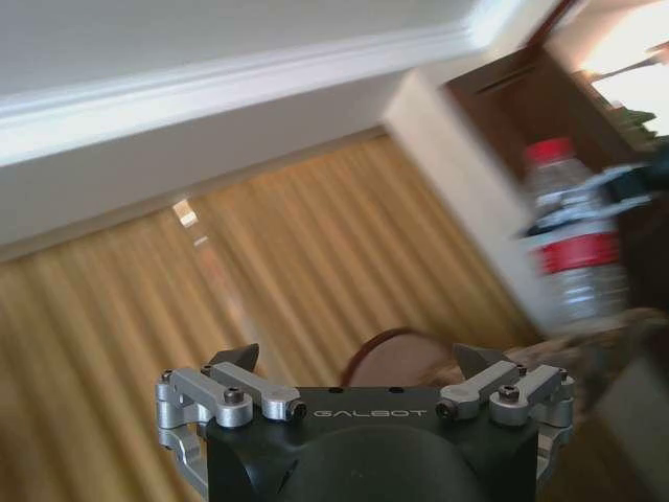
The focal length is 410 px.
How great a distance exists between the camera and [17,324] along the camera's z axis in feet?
4.333

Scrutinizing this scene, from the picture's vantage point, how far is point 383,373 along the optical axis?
1487 mm

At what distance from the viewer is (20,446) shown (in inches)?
47.00

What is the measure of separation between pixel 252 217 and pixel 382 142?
0.829 meters

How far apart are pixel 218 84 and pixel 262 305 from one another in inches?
31.86

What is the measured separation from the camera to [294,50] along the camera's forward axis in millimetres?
1432

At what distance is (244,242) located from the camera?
5.601 ft

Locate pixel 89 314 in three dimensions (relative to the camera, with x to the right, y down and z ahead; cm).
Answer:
(-85.5, 20.0, 141.5)

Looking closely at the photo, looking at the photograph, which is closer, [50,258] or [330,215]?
[50,258]

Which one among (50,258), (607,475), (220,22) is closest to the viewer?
(220,22)

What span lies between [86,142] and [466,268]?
1.639 metres

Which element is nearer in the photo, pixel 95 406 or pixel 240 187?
pixel 95 406

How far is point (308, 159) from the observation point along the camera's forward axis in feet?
6.542

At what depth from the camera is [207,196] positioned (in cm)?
173.5

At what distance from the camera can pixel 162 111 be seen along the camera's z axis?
1.203 metres

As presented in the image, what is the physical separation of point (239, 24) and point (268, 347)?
108.9 centimetres

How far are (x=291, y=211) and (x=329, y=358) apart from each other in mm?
668

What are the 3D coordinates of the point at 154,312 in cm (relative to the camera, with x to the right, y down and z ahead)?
(-66.1, 20.2, 149.0)

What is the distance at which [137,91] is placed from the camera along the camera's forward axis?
46.64 inches

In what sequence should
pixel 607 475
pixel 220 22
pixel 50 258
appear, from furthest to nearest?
pixel 607 475 → pixel 50 258 → pixel 220 22

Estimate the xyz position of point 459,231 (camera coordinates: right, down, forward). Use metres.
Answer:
(0.620, -0.125, 2.077)

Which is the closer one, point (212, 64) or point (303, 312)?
point (212, 64)

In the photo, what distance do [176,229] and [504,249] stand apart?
140.5 cm
